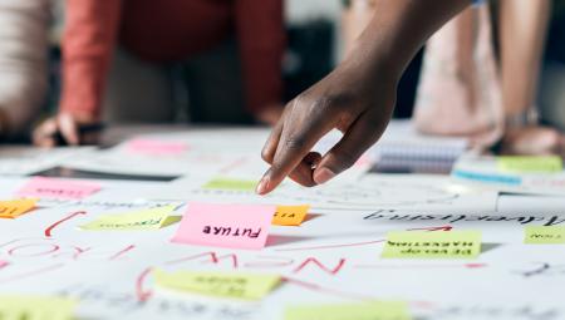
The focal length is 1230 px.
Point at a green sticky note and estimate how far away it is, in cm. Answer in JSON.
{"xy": [219, 284], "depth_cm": 85.9}
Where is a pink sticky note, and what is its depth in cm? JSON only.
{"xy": [225, 226], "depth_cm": 99.1}
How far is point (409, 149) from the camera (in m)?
1.401
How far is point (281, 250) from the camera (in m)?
0.955
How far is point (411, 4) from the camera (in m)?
0.974
